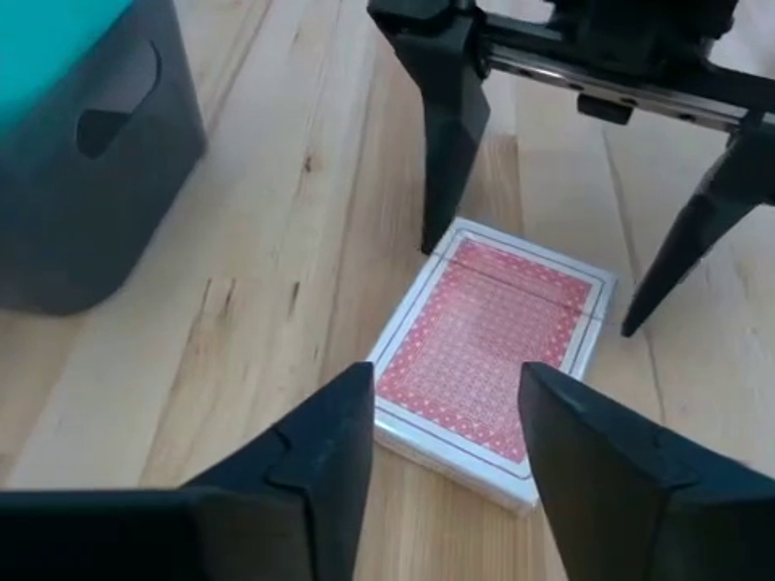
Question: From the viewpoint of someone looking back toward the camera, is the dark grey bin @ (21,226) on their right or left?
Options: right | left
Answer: right

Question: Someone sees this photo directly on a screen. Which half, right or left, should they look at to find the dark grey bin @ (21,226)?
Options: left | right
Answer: left

